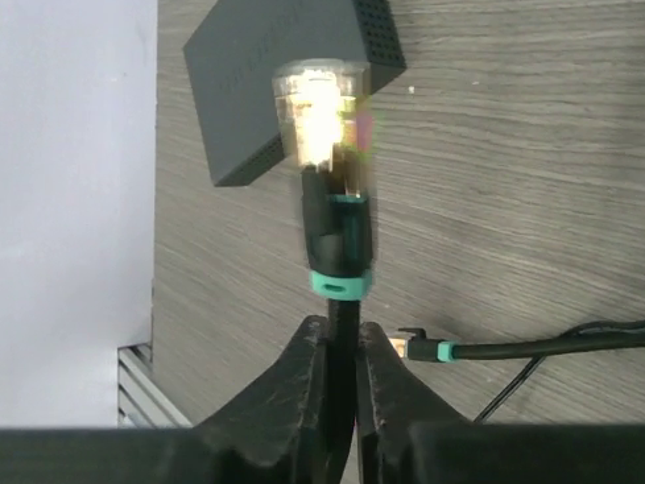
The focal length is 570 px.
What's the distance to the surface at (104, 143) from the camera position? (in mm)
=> Approximately 556 mm
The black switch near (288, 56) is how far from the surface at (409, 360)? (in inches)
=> Approximately 6.6 in
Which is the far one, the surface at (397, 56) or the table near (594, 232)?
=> The surface at (397, 56)
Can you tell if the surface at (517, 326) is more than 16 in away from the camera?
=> No
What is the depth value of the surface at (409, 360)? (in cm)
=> Approximately 28.2 cm
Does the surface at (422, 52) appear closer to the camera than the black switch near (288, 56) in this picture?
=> Yes
